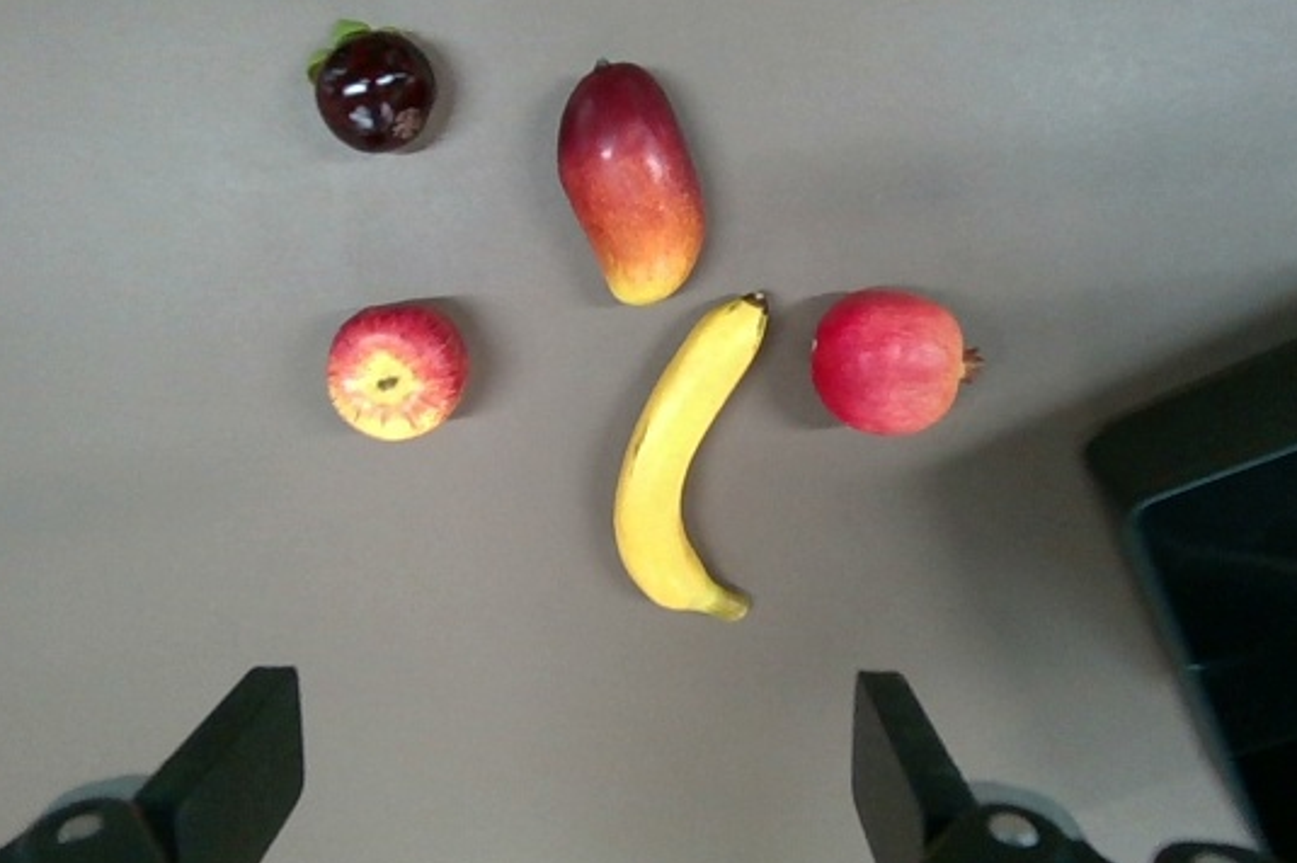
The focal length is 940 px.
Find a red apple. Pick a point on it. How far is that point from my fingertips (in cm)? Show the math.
Where the fingertips would meet: at (576, 719), depth ≈ 16.4 cm
Red apple: at (398, 355), depth ≈ 46.9 cm
Forward = object depth - fingertip depth = 46.9 - 16.4 = 30.5 cm
Right of the fingertips ≈ -10.8 cm
Down from the fingertips ≈ -6.7 cm
Distance = √(forward² + right² + down²) = √(30.5² + (-10.8)² + (-6.7)²) = 33.0 cm
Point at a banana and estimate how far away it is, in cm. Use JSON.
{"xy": [701, 376], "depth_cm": 49.8}
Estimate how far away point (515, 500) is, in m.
0.55
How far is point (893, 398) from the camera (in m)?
0.47
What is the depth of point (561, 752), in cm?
58.5
